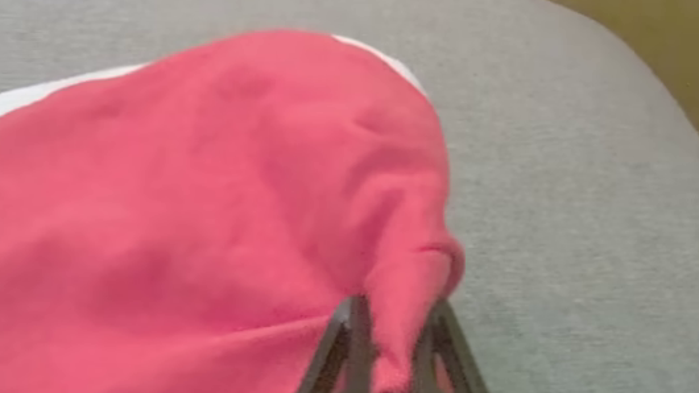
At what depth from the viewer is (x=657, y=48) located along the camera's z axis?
46.7 cm

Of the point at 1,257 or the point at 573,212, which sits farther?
the point at 573,212

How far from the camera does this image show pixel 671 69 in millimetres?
481

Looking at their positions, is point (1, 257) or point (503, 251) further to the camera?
point (503, 251)

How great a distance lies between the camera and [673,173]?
0.926 ft

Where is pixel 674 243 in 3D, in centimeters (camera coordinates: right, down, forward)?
(12.8, 1.8, 24.8)

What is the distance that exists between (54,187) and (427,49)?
193 mm

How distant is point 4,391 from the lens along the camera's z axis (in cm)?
14.0

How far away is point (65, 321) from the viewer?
14.6 centimetres

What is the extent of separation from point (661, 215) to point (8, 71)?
26.3 cm

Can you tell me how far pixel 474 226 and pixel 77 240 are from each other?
0.133 meters

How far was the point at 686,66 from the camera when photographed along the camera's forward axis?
481 mm

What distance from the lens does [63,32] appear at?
285mm

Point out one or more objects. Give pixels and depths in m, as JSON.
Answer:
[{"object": "folded garment", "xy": [38, 330], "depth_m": 0.146}]

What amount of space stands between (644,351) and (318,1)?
0.219 meters

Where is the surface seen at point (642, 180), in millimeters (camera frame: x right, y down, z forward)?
(124, -7, 271)

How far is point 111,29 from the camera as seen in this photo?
29.0 cm
